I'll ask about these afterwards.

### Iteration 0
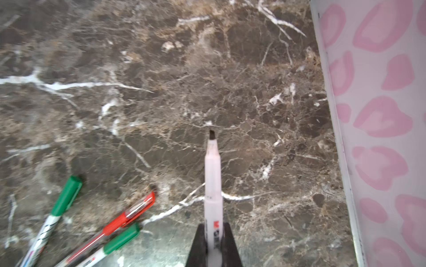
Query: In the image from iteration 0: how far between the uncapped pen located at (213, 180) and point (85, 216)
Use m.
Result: The distance is about 0.195 m.
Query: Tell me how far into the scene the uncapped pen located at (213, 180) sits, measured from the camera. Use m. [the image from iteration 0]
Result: Close to 0.076 m.

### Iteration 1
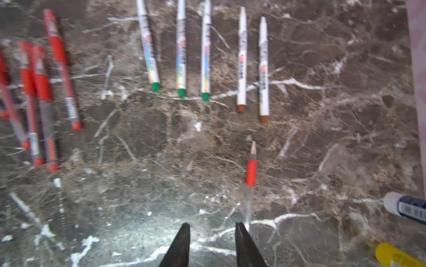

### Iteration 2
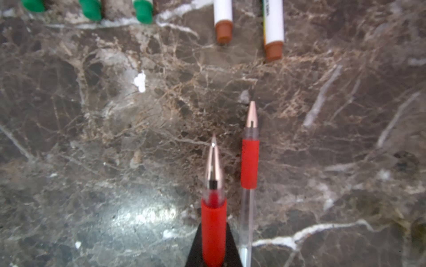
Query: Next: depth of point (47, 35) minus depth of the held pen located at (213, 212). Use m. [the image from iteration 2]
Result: Roughly 0.037 m farther from the camera.
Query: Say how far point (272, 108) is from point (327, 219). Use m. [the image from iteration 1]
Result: It comes to 0.149 m.
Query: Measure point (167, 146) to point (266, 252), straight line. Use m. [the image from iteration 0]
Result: Straight line: 0.176 m.
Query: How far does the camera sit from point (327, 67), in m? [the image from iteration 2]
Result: Estimated at 0.096 m.
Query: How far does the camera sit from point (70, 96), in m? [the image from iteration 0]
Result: Around 0.187 m.
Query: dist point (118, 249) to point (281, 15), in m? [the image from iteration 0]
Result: approx 0.357 m
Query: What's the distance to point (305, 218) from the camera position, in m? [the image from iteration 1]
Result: About 0.189 m.
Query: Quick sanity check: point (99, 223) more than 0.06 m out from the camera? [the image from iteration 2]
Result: yes
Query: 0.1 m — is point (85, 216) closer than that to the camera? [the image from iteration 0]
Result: no
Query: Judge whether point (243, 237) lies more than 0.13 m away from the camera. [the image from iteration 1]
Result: no
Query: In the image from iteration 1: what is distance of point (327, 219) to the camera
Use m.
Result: 0.190 m, roughly.
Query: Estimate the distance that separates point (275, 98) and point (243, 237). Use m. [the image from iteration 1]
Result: The distance is about 0.169 m.
